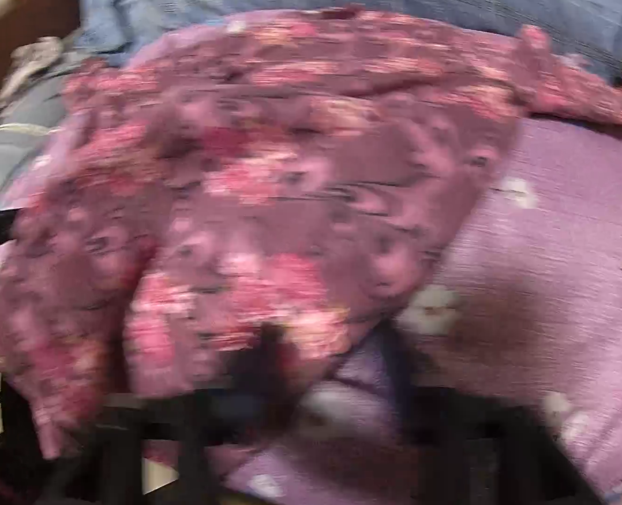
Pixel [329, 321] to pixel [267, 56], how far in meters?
roughly 0.24 meters
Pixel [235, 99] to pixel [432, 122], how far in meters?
roughly 0.10 meters
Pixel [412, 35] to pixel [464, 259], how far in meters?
roughly 0.26 meters
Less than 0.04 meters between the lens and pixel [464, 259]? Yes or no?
no
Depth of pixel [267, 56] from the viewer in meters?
roughly 0.22 meters
